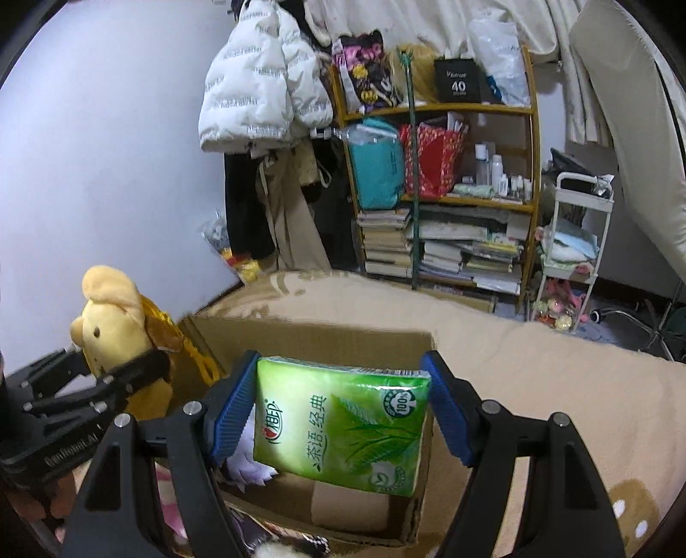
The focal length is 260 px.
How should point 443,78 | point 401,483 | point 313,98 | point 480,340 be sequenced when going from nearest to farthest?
1. point 401,483
2. point 480,340
3. point 443,78
4. point 313,98

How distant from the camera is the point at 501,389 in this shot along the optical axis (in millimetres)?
238

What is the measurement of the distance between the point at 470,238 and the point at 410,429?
92.6 centimetres

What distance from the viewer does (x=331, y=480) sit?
8.5cm

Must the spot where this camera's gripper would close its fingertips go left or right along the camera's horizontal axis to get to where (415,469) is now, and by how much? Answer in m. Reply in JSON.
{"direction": "right", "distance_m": 0.027}

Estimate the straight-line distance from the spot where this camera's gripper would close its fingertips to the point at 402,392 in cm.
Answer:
4.8

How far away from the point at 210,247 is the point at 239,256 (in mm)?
196

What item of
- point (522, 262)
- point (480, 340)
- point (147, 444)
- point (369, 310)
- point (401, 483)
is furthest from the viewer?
point (522, 262)

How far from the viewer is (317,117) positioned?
767mm

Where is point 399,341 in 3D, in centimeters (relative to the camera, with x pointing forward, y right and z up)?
(18.9, 4.3, -4.2)

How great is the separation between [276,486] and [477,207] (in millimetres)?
961

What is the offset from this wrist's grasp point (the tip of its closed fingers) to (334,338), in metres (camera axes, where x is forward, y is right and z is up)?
(0.077, -0.007, -0.006)

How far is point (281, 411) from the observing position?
0.095 m

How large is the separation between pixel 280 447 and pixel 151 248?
1.151 m

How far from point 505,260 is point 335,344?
866 millimetres

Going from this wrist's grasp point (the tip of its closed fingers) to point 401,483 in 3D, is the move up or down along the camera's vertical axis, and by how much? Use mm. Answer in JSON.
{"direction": "down", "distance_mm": 40}

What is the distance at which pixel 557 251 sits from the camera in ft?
1.886

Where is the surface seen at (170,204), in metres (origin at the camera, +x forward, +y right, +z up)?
(0.929, -0.736, 0.345)

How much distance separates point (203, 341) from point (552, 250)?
33.58 inches

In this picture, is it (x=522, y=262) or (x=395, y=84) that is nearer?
(x=395, y=84)

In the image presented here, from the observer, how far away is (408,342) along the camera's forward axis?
0.187 meters

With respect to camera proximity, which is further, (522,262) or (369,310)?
(522,262)

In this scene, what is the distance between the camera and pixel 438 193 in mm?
825

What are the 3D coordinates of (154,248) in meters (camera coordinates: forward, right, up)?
(0.919, -0.801, 0.154)

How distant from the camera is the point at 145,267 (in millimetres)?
903

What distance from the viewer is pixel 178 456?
0.049 metres

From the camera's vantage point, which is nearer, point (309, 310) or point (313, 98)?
point (309, 310)
